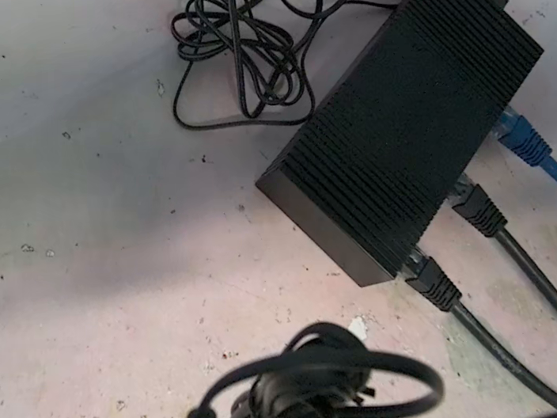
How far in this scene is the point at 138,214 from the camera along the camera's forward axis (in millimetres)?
224

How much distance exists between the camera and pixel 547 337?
0.949ft

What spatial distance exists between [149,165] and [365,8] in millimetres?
143

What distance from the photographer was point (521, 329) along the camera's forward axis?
0.934 ft

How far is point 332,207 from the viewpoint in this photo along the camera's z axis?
0.745 ft

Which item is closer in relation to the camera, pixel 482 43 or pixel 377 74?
pixel 377 74

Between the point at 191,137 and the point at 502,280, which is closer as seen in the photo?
the point at 191,137

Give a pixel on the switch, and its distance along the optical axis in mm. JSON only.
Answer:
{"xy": [400, 125], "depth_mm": 248}

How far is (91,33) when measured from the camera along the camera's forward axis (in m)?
0.233

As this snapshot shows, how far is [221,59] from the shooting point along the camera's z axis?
25.4 cm

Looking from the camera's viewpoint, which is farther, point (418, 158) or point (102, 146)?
point (418, 158)

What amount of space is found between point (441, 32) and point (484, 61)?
2.5 cm

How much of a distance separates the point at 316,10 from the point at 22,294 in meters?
0.189

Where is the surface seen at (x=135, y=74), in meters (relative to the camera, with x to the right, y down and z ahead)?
(-0.067, -0.057, 0.237)

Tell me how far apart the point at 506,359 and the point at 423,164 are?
0.096 metres

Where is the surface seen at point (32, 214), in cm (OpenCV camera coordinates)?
(-10.4, 0.2, 20.8)

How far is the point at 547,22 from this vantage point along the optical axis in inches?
13.16

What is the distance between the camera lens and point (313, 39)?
0.275 meters
